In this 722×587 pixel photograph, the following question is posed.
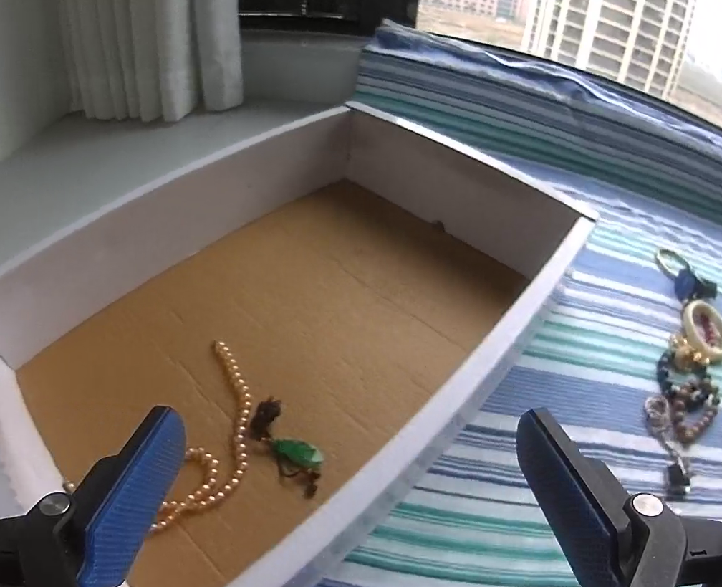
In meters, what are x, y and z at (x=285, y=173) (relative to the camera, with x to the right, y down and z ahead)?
(-0.083, -0.132, 0.470)

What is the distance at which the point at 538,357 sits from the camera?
14.72 inches

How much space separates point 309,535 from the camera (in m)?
0.168

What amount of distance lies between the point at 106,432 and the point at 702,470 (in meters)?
0.508

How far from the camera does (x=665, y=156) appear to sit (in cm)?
59.2

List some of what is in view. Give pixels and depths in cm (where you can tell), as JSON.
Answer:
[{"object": "striped cloth", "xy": [483, 539], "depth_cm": 25.7}, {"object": "pearl necklace", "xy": [241, 442]}, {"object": "small dark charm", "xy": [678, 479], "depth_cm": 27.7}, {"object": "white tray", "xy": [524, 311], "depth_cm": 27.3}, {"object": "green pendant", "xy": [299, 452], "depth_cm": 28.8}]

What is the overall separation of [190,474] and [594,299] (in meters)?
0.423

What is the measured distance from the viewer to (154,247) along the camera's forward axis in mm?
384

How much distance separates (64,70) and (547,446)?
968 millimetres

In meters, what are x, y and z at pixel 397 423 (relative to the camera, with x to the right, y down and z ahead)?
(0.028, 0.097, 0.318)

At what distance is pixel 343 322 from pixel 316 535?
229 millimetres

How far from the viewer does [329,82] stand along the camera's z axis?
2.304ft

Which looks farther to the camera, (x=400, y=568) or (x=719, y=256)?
(x=719, y=256)

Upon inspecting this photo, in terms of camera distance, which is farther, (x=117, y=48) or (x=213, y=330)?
(x=117, y=48)

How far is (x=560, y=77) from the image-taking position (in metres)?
0.604

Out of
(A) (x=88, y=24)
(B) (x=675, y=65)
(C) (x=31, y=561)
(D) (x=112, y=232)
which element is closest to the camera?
(C) (x=31, y=561)

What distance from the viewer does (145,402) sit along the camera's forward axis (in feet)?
1.014

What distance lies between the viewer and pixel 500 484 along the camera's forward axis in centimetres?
28.7
